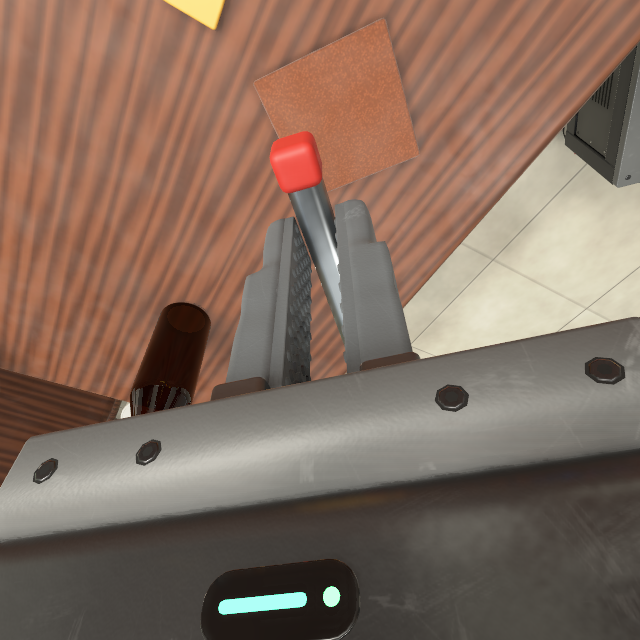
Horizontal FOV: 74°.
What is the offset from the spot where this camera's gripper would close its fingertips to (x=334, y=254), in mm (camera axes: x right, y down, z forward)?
(4, 8, -2)

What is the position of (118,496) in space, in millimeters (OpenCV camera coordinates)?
(-32, 28, 67)

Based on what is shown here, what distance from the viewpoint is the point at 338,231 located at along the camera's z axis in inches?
5.12

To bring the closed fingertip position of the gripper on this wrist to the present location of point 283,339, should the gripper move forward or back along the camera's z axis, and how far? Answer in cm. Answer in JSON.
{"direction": "back", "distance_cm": 4.9}

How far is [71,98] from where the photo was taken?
344 millimetres

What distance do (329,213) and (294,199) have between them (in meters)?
0.01

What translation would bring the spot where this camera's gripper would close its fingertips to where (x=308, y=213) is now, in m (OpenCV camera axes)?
(-0.005, -0.004, -0.014)

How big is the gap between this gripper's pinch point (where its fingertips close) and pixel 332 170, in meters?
0.26

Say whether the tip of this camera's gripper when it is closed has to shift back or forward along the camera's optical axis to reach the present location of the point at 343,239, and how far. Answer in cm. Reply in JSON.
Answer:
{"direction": "back", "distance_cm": 2.5}

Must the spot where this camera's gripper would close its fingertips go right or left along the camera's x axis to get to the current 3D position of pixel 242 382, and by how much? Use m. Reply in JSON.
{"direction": "left", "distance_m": 0.017}

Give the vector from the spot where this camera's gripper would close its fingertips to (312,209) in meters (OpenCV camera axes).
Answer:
(-0.003, -0.005, -0.015)

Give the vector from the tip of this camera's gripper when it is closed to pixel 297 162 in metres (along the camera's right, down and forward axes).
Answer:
(-0.007, -0.015, -0.027)

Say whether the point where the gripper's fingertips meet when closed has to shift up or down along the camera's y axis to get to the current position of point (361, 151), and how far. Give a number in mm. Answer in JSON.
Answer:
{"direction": "up", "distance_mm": 118}

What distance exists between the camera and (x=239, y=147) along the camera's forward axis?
1.226ft

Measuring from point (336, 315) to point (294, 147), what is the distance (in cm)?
6.8

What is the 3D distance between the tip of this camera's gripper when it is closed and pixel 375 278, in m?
0.05

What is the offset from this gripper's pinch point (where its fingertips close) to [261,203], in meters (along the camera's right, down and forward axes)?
(-0.057, -0.082, 0.259)

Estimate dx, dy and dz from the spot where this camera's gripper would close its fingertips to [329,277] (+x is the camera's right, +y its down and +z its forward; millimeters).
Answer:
(3, 15, 4)

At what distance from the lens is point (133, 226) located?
0.42m
